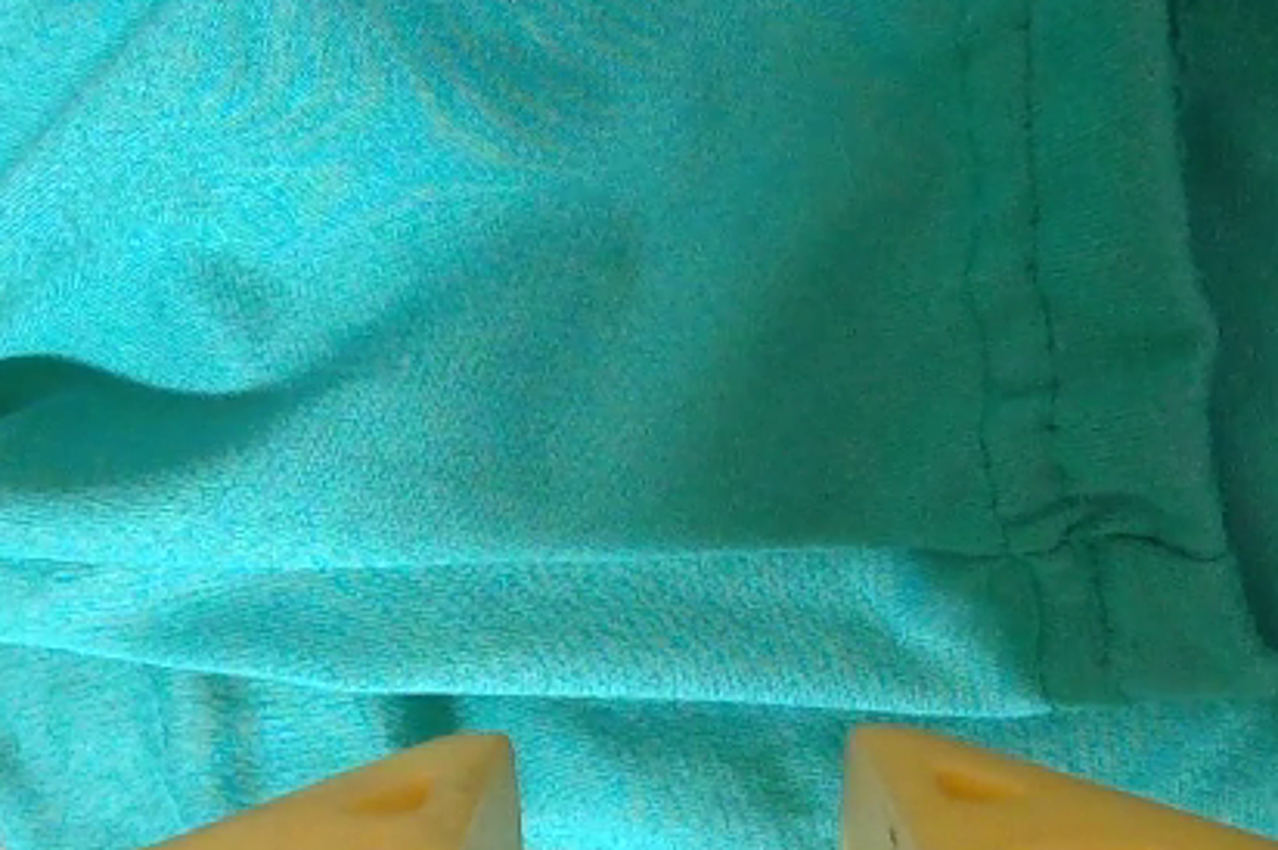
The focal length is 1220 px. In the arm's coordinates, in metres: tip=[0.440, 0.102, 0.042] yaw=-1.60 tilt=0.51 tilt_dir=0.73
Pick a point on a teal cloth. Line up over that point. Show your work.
Teal cloth: pixel (702, 178)
Where the gripper would land: (744, 708)
Offset right in the image ≈ -0.004 m
Offset up in the image ≈ 0.048 m
Image right, in the arm's axes = (cos(yaw), sin(yaw)) = (cos(-1.60), sin(-1.60)) = (-0.029, -1.000)
Image up, in the arm's axes = (-sin(yaw), cos(yaw)) = (1.000, -0.029)
Move = offset right × image right + offset up × image up = -0.004 × (-0.029, -1.000) + 0.048 × (1.000, -0.029) = (0.048, 0.003) m
Target = tip + move = (0.440, 0.102) + (0.048, 0.003) = (0.488, 0.105) m
Length of the move = √(0.048² + 0.003²) = 0.048 m
Lined up before the move (within 0.02 m)? 0.048 ≥ 0.02, so no
